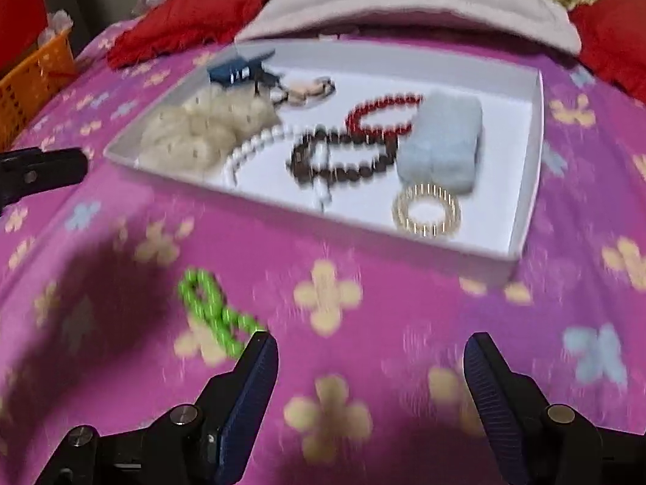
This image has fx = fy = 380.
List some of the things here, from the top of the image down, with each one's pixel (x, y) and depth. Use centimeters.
1. blue hair claw clip: [238, 70], 31.6 cm
2. red bead bracelet: [354, 125], 28.2 cm
3. white bead bracelet: [257, 143], 28.0 cm
4. light blue cloth bundle: [441, 148], 21.5 cm
5. dark brown bead bracelet: [299, 165], 25.1 cm
6. gold bracelet: [451, 222], 21.8 cm
7. white shallow box: [488, 245], 21.1 cm
8. green bead bracelet: [200, 292], 20.7 cm

